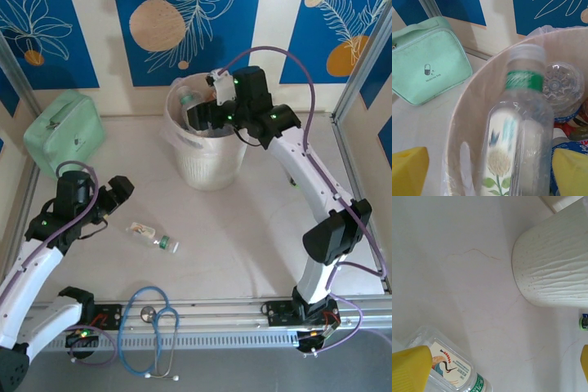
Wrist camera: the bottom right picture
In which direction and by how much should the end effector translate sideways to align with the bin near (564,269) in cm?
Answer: 10.7cm right.
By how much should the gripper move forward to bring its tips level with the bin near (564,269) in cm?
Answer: 21.0cm.
